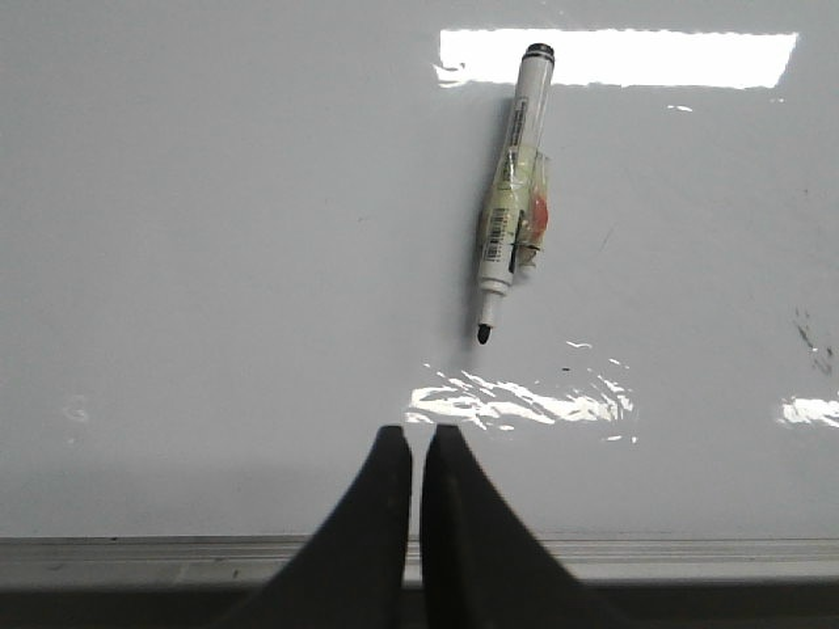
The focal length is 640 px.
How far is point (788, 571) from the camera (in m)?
0.269
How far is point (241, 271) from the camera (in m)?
0.280
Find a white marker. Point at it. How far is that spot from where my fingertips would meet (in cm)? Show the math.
Where the fingertips would meet: at (418, 471), depth ~ 11.6 cm
White marker: at (514, 184), depth ~ 27.7 cm
Forward = object depth - fingertip depth = 27.7 - 11.6 = 16.1 cm
Right of the fingertips ~ 4.1 cm
Down from the fingertips ~ -7.8 cm
Total distance = sqrt(forward**2 + right**2 + down**2) = sqrt(16.1**2 + 4.1**2 + (-7.8)**2) = 18.4 cm
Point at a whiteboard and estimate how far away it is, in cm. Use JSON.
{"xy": [211, 262], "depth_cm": 28.0}
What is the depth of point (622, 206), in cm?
30.2
